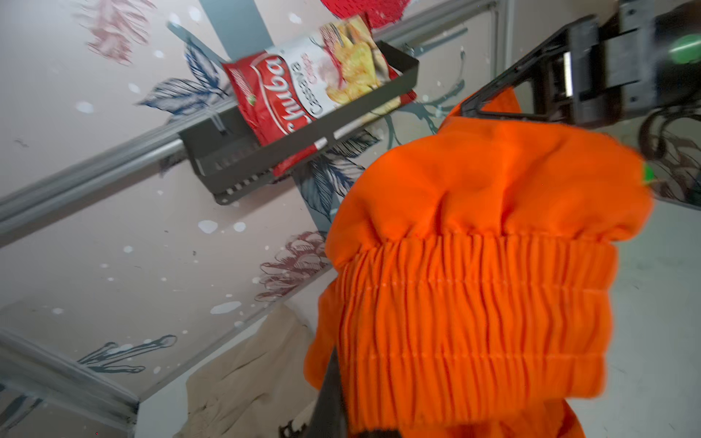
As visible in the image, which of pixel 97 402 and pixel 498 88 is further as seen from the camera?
pixel 97 402

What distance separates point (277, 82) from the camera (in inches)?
15.20

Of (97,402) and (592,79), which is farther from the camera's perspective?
(97,402)

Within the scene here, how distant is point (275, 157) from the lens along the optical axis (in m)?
0.366

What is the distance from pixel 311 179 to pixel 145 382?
577mm

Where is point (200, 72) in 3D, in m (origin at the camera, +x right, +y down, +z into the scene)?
(-0.255, -0.226, 0.421)

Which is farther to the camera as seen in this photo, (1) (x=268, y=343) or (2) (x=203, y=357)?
(2) (x=203, y=357)

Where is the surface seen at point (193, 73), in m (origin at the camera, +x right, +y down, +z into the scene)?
(-0.265, -0.222, 0.418)

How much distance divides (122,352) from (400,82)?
29.34 inches

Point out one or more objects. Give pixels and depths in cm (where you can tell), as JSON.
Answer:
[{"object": "beige shorts", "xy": [246, 379], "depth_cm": 44.7}, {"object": "gathered orange waistband", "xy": [474, 310]}]

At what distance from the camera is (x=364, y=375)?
0.226 ft

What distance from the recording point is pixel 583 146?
0.078m

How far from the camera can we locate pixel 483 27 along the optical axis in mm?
659

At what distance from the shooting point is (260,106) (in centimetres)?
38.3

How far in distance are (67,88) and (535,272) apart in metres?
0.569

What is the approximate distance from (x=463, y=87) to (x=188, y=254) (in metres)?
0.811

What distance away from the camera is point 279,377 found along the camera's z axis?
0.453 metres

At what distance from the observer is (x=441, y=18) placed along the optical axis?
1.854ft
